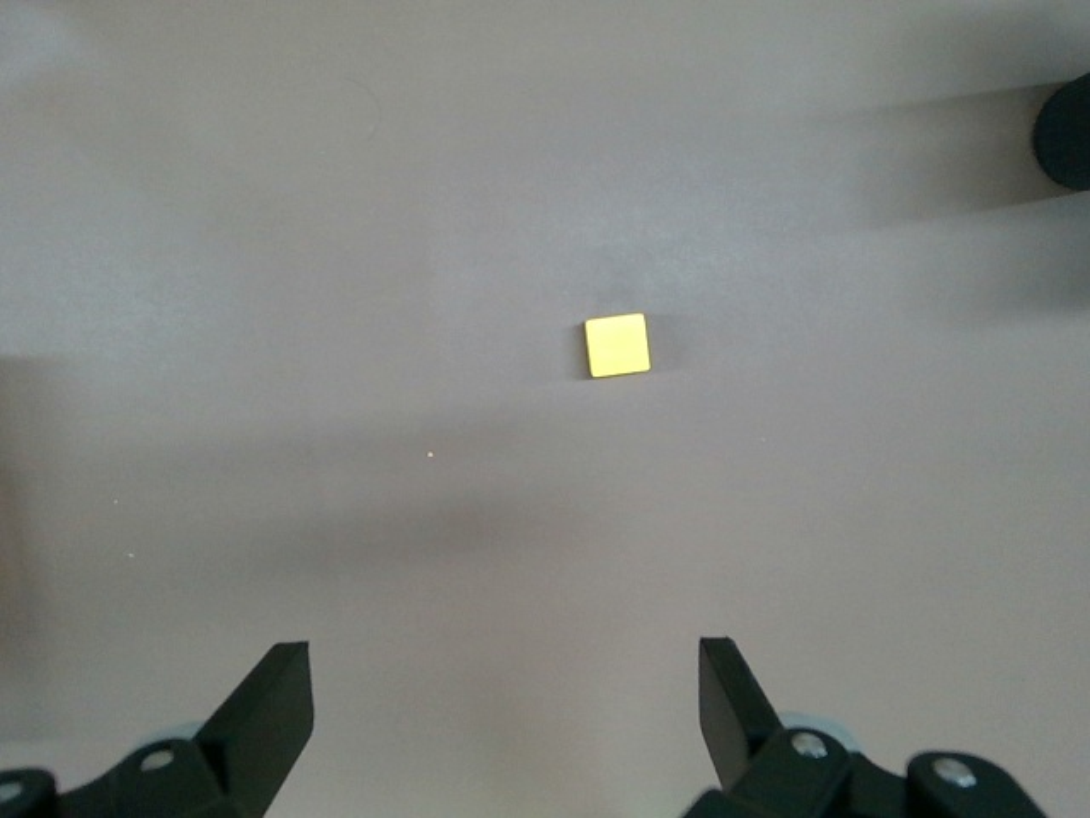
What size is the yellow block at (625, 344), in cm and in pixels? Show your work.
Real span ≈ 5.6 cm
Edges: (584, 349), (649, 342)
Span in the image = √((649 - 584)² + (349 - 342)²) = 65 px
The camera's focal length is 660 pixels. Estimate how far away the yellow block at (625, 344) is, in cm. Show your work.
Depth = focal length · real span / span in the image = 660 · 5.6 / 65 = 56.9 cm
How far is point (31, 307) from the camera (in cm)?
61.0
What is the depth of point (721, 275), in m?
0.59
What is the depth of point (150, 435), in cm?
62.6
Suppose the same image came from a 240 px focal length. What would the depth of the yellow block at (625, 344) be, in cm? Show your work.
Depth = focal length · real span / span in the image = 240 · 5.6 / 65 = 20.7 cm
